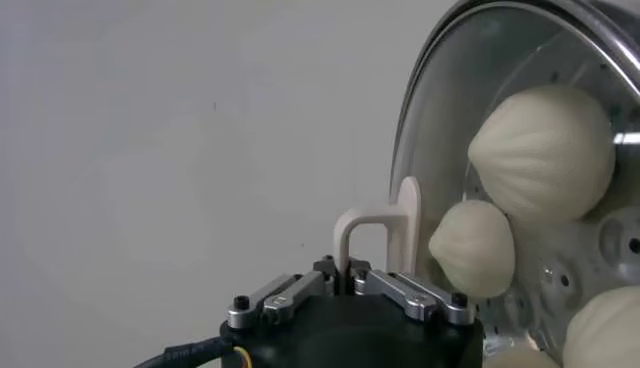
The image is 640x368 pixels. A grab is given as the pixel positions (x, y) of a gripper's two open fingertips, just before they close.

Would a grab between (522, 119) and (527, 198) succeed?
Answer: No

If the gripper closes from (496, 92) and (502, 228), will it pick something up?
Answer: No

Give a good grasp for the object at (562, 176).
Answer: [[516, 90], [572, 226]]

